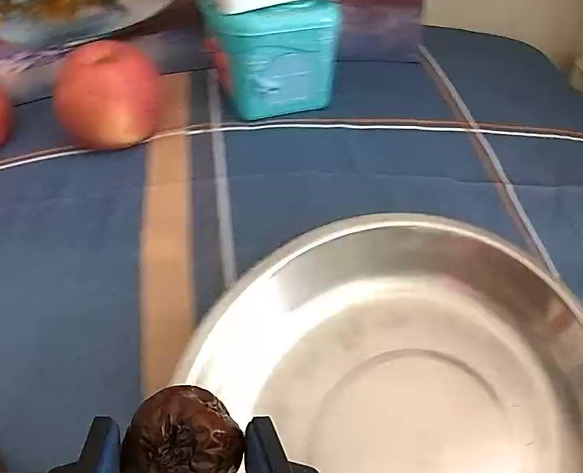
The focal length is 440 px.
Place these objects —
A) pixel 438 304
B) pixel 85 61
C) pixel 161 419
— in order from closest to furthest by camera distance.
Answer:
pixel 161 419
pixel 438 304
pixel 85 61

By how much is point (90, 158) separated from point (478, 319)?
0.258 metres

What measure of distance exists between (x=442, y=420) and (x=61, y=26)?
368 millimetres

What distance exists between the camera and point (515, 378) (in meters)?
0.203

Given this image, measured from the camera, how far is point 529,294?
0.687 ft

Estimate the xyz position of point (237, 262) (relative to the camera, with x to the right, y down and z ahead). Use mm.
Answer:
(-28, 13, 225)

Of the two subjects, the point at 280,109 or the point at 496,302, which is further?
the point at 280,109

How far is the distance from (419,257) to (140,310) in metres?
0.144

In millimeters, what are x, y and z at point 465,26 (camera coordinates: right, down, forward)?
(201, -232, 421)

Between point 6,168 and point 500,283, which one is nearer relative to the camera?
point 500,283

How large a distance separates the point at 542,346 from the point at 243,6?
0.247 meters

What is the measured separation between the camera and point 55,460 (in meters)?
0.163

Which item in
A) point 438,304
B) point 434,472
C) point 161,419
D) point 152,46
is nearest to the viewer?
point 161,419

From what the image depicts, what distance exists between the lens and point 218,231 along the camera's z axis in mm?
236

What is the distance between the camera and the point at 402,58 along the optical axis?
1.186ft

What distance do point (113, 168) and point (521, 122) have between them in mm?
321

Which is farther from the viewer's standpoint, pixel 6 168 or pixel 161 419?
pixel 6 168

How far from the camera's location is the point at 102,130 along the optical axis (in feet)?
0.845

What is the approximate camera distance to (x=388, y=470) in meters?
0.176

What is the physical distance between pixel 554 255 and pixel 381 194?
12.3 centimetres

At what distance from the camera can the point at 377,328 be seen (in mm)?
215

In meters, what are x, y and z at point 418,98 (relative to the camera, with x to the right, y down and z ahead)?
(0.104, -0.110, 0.331)

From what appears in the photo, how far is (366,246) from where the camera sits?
21.4 cm
